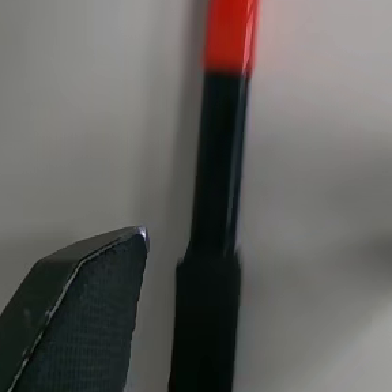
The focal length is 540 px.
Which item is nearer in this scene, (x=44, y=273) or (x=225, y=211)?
(x=44, y=273)

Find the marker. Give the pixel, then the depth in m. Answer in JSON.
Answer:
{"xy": [213, 279], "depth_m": 0.107}

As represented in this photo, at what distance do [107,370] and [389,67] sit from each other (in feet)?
0.244

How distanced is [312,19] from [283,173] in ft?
0.100

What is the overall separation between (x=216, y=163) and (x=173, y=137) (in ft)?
0.037

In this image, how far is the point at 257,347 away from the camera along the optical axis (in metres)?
0.110

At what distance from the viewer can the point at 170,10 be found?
0.108m

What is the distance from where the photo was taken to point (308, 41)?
0.338 feet

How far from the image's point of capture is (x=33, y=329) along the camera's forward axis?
0.223 feet

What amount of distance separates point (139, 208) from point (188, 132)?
18mm

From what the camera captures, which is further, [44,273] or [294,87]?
[294,87]

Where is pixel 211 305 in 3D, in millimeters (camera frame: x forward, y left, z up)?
(107, -3, -22)

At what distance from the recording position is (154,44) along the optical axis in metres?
0.109

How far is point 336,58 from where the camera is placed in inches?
4.04

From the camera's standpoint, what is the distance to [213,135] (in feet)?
0.343

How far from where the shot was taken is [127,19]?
0.358 feet

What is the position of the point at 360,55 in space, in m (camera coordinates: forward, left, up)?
(0.102, -0.032, 0.028)
